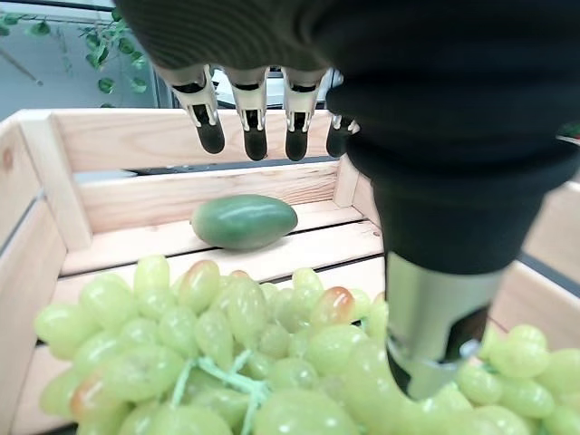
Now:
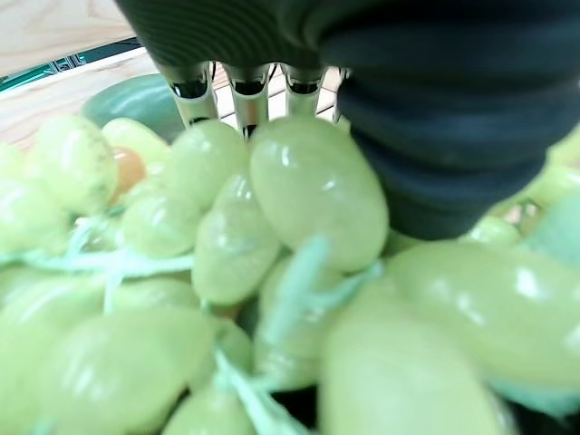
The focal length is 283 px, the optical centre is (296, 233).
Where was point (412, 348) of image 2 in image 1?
out of view
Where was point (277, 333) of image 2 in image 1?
out of view
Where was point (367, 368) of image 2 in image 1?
out of view
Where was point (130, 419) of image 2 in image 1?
out of view
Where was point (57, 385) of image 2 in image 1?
out of view
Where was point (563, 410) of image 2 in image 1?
out of view
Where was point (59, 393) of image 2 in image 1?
out of view
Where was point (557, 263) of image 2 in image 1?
out of view
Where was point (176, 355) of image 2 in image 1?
out of view
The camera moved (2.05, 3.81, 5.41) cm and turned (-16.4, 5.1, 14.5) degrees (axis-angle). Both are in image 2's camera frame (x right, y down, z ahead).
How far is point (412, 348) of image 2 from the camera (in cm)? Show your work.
In image 1: out of view, so can't triangulate
Estimated depth ≈ 6.1 cm
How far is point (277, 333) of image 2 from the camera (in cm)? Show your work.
In image 1: out of view, so can't triangulate
Estimated depth ≈ 7.3 cm
